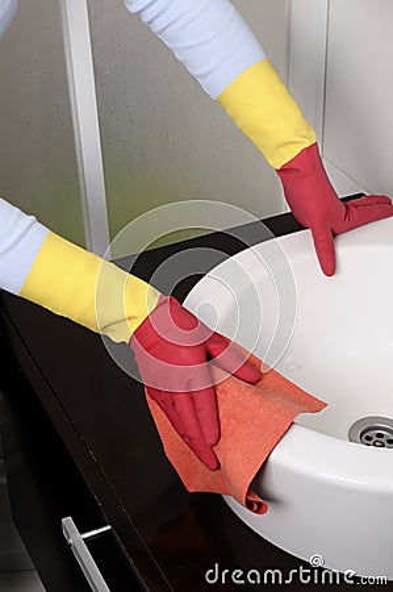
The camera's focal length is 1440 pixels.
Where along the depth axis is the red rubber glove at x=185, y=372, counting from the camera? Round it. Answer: Approx. 140 centimetres
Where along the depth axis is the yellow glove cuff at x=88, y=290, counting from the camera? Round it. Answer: Approx. 143 centimetres
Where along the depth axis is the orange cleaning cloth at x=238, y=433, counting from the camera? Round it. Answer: Approx. 137 centimetres
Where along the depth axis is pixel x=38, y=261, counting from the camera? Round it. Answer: Approx. 144 centimetres
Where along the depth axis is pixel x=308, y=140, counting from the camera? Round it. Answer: Approx. 162 centimetres
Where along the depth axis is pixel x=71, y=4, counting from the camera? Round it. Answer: Approx. 184 centimetres
